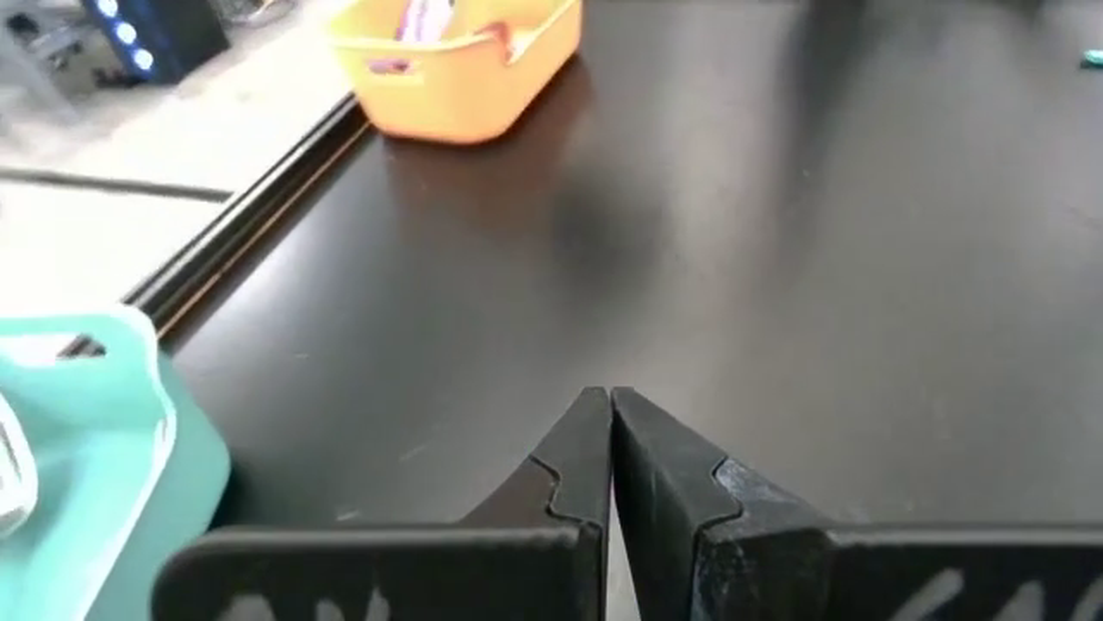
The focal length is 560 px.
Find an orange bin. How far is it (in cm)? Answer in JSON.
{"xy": [469, 80], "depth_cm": 36.6}
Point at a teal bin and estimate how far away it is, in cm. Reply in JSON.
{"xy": [128, 447], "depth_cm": 25.8}
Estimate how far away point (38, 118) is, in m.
2.606
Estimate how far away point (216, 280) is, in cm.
34.5
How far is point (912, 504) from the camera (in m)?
0.202
